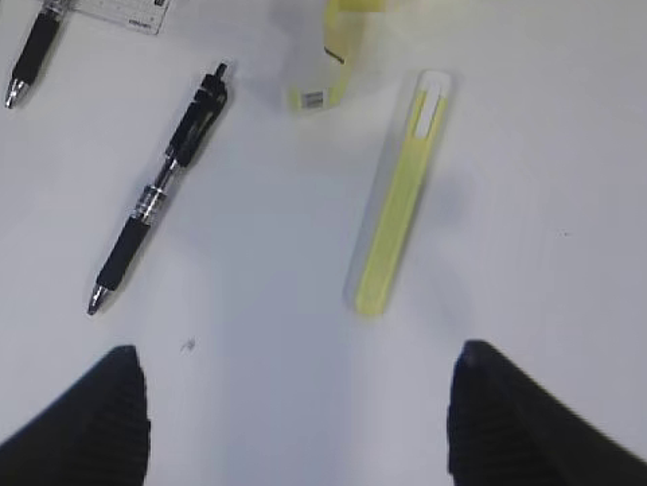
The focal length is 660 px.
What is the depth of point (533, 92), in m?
0.335
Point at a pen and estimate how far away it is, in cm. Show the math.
Location: (211, 97)
Opposite edges: (93, 314), (225, 71)
Apparent span = √((225 − 93)² + (314 − 71)²) = 277 px
Real span ≈ 14.5 cm
Depth = focal length × real span / apparent span = 660 × 14.5 / 277 = 34.5 cm
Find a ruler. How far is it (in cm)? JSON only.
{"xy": [131, 0], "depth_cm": 35.6}
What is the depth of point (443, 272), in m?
0.329
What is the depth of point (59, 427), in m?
0.087
